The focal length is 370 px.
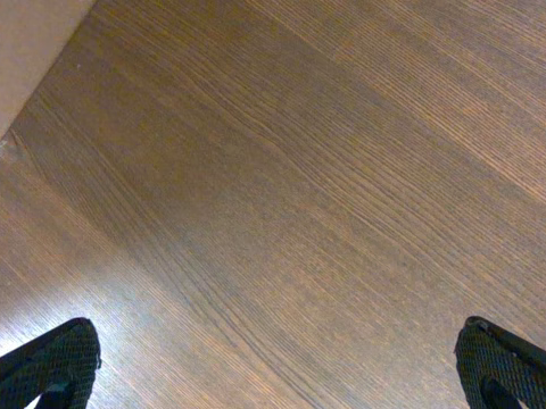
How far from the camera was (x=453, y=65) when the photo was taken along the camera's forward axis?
1.089ft

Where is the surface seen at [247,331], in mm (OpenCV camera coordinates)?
(-24, 121, 353)

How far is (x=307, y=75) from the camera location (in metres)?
0.358

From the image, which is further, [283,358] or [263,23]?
[263,23]

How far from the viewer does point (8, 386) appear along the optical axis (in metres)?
0.066

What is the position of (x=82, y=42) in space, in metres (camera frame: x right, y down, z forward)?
(-0.211, -0.180, 0.412)

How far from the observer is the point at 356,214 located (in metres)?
0.340

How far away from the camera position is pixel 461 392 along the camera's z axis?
31.2cm

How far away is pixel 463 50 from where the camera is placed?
33.1 centimetres

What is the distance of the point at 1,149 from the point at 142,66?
0.191m

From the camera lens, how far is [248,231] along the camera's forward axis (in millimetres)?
359

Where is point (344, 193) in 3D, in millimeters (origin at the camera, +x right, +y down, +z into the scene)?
(66, -10, 344)

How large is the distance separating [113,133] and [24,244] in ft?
0.519

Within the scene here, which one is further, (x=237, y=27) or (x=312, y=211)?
(x=237, y=27)

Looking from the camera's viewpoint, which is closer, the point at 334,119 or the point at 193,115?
the point at 334,119

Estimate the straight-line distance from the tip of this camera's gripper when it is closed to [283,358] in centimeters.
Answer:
27.3

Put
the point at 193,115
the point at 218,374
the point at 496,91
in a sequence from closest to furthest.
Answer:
the point at 496,91
the point at 218,374
the point at 193,115

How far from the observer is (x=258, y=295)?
35.3 cm

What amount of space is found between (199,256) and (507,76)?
1.084ft

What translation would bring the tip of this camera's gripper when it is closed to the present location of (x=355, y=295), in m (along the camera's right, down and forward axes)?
(0.074, 0.050, 0.240)

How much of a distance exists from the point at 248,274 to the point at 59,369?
0.914 ft

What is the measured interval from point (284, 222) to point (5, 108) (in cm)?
33.2

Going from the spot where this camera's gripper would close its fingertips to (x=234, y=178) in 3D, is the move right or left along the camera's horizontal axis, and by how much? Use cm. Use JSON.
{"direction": "left", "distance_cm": 3.9}

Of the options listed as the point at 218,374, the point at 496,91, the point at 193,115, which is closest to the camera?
the point at 496,91

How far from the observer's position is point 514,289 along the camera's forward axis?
1.015ft

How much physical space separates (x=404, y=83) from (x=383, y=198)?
0.358ft

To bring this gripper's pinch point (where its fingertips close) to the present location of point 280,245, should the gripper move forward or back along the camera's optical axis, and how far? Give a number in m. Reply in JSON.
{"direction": "forward", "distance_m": 0.257}
